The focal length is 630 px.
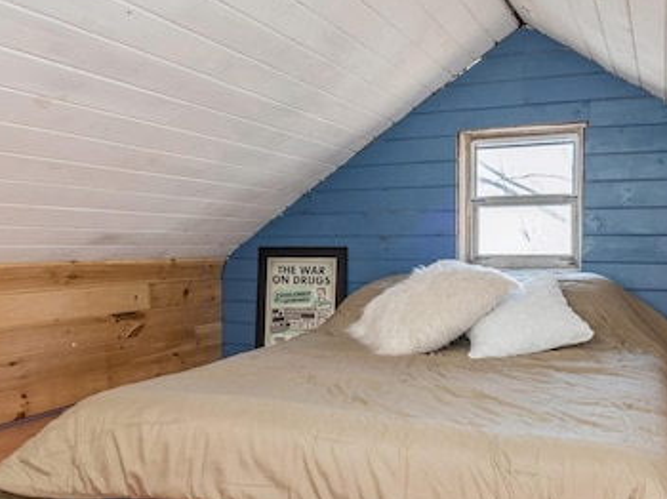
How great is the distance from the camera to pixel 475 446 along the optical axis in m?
1.45

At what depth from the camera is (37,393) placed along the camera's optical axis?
317 centimetres

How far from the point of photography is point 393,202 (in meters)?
3.74

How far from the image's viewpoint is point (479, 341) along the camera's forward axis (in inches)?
98.6

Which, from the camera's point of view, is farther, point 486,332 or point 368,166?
point 368,166

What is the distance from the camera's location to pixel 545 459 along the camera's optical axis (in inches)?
53.5

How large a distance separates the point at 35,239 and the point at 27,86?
106cm

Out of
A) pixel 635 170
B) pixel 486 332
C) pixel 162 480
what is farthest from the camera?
pixel 635 170

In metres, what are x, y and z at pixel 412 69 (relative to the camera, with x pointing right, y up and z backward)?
(0.40, 0.89, -3.16)

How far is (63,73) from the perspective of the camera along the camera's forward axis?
2.01 meters

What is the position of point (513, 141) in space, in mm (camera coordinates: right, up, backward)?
(1005, 595, -3468)

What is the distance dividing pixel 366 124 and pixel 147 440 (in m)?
2.22

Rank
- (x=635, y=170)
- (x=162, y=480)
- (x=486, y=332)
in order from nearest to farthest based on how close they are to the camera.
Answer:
(x=162, y=480) → (x=486, y=332) → (x=635, y=170)

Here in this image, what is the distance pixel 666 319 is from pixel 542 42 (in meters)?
1.58

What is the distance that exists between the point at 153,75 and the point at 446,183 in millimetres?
1872

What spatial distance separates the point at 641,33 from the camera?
2274 millimetres

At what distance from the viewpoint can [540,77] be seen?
11.0ft

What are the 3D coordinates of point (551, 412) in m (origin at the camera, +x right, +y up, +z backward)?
(0.58, -0.43, -1.63)

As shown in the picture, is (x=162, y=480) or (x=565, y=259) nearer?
(x=162, y=480)

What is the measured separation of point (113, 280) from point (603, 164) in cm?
267

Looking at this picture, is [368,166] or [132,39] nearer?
[132,39]

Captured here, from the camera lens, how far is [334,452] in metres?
1.57

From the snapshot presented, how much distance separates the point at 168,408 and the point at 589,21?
7.12 ft
